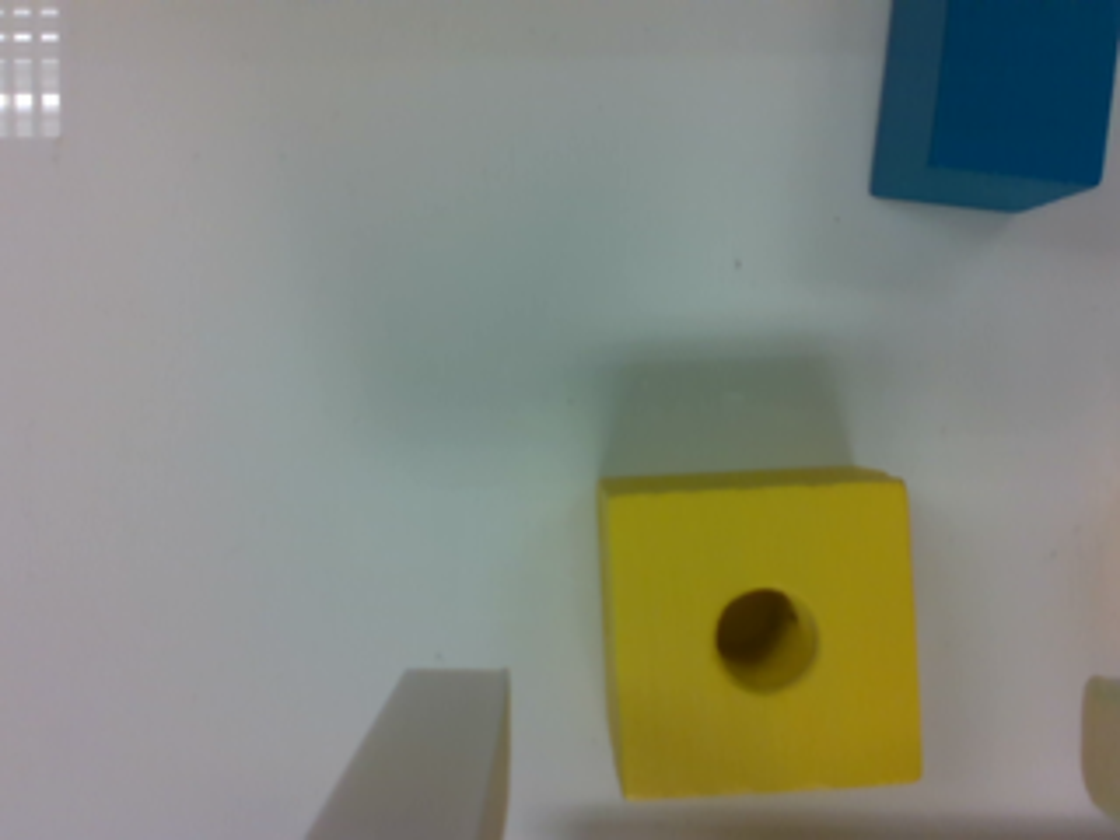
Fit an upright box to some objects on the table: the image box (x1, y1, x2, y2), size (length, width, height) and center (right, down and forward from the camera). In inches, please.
1. yellow cube with hole: [598, 469, 920, 798]; [2.0, 2.0, 1.3]; [1.3, 1.3, 7.4] in

